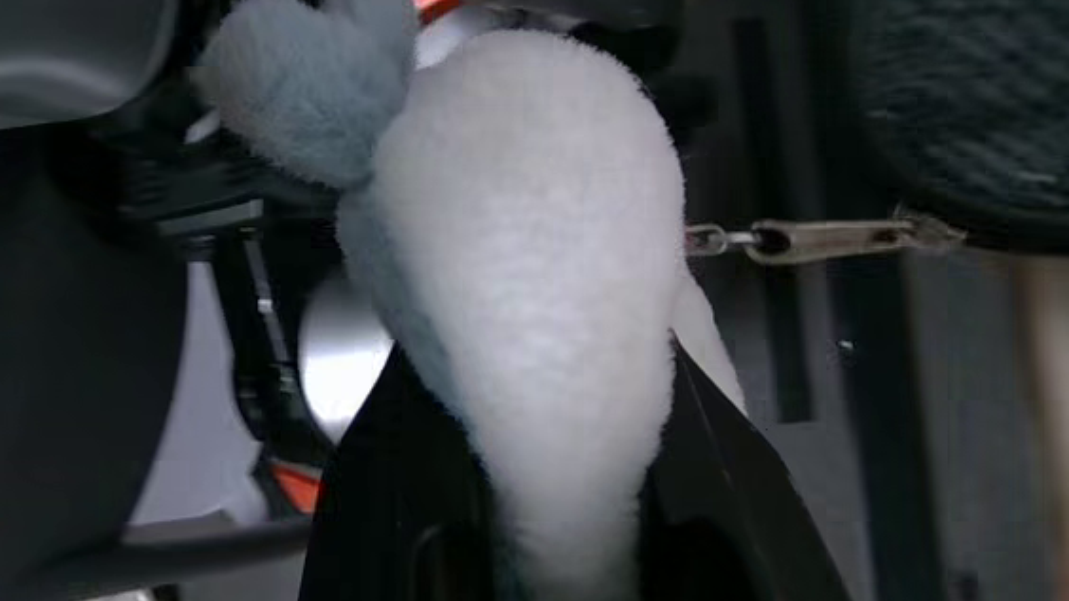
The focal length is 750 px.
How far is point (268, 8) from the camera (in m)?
0.070
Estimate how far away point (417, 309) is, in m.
0.067
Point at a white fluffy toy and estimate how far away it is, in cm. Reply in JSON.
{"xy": [522, 306], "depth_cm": 6.2}
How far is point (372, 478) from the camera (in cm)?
6.4
